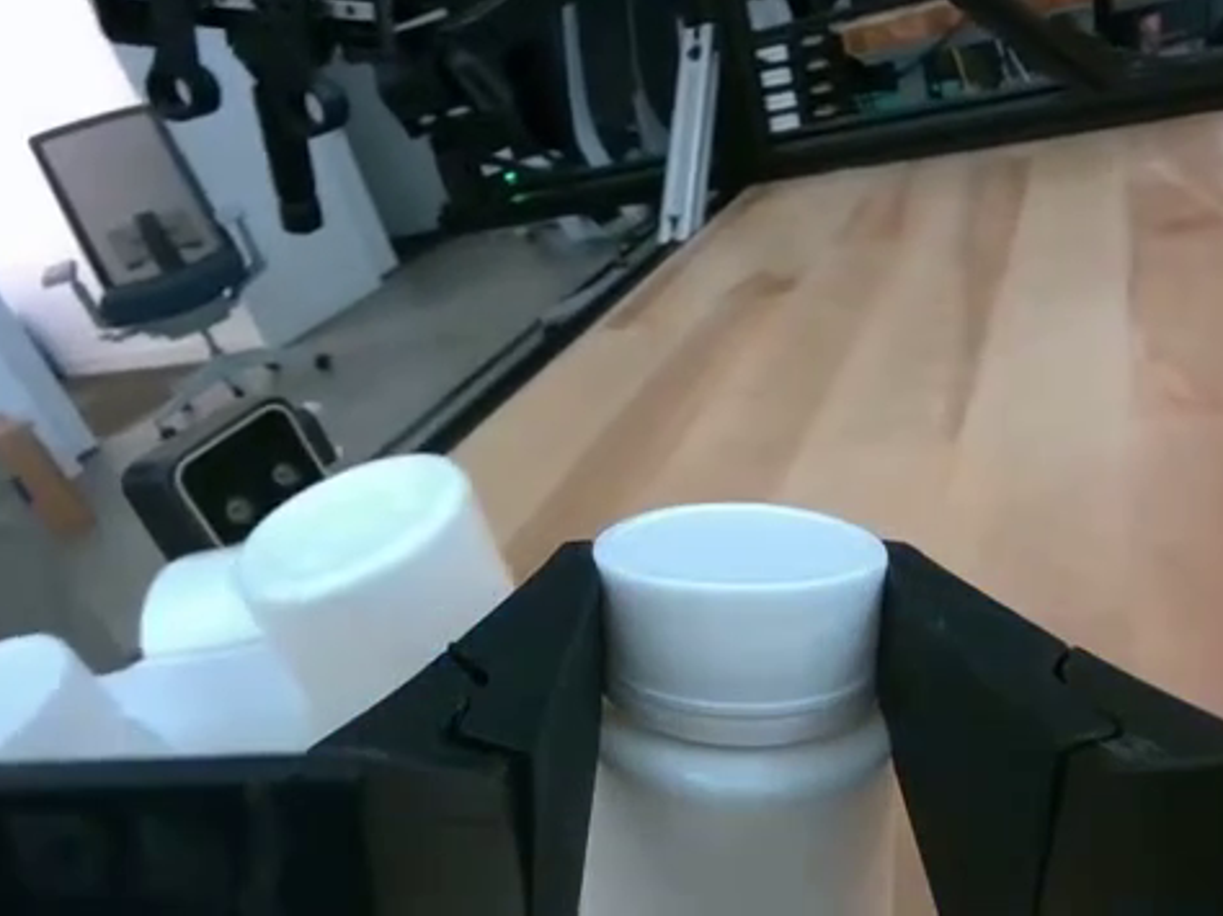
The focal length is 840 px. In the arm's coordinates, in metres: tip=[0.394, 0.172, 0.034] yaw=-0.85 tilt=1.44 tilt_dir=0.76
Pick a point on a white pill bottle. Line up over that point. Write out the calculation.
White pill bottle: pixel (744, 752)
Going straight down, the gripper lands at: (750, 594)
Error right in the picture ≈ -0.004 m
Error up in the picture ≈ -0.022 m
Picture right, in the arm's axes = (cos(yaw), sin(yaw)) = (cos(-0.85), sin(-0.85)) = (0.660, -0.751)
Picture up, in the arm's axes = (-sin(yaw), cos(yaw)) = (0.751, 0.660)
Move = error right × picture right + error up × picture up = -0.004 × (0.660, -0.751) + (-0.022) × (0.751, 0.660) = (-0.019, -0.012) m
Goal = tip + move = (0.394, 0.172) + (-0.019, -0.012) = (0.375, 0.160) m
Distance to move = √((-0.019)² + (-0.012)²) = 0.022 m
Lined up before the move (within 0.02 m)? 0.022 ≥ 0.02, so no
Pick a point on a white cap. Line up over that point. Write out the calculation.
White cap: pixel (744, 581)
Going straight down, the gripper lands at: (750, 594)
Error right in the picture ≈ 0.002 m
Error up in the picture ≈ -0.016 m
Picture right, in the arm's axes = (cos(yaw), sin(yaw)) = (cos(-0.85), sin(-0.85)) = (0.660, -0.751)
Picture up, in the arm's axes = (-sin(yaw), cos(yaw)) = (0.751, 0.660)
Move = error right × picture right + error up × picture up = 0.002 × (0.660, -0.751) + (-0.016) × (0.751, 0.660) = (-0.011, -0.012) m
Goal = tip + move = (0.394, 0.172) + (-0.011, -0.012) = (0.383, 0.160) m
Distance to move = √((-0.011)² + (-0.012)²) = 0.016 m
Lined up before the move (within 0.02 m)? 0.016 < 0.02, so yes
